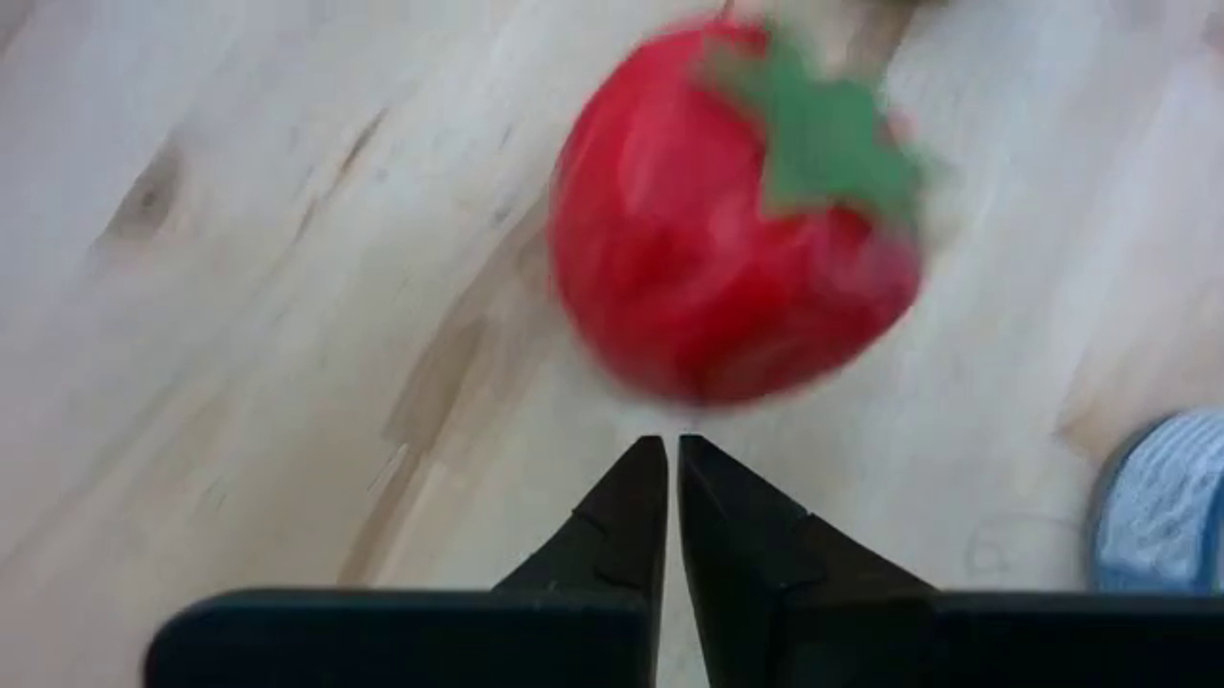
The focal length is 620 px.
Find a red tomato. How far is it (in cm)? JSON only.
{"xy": [723, 302], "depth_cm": 8.7}
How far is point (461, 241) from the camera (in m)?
0.134
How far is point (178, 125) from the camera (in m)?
0.122
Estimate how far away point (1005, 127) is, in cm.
16.9
